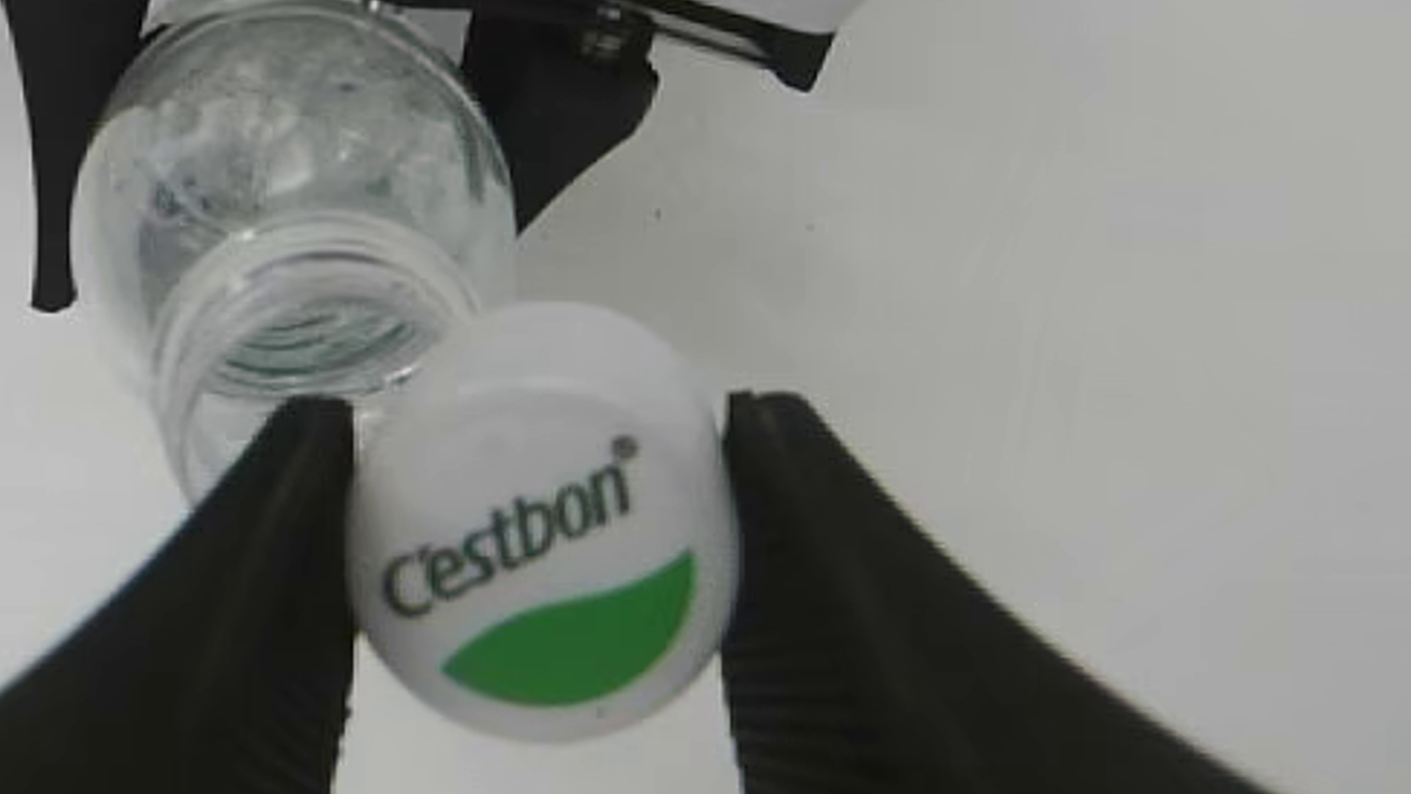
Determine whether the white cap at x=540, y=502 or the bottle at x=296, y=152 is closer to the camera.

white cap

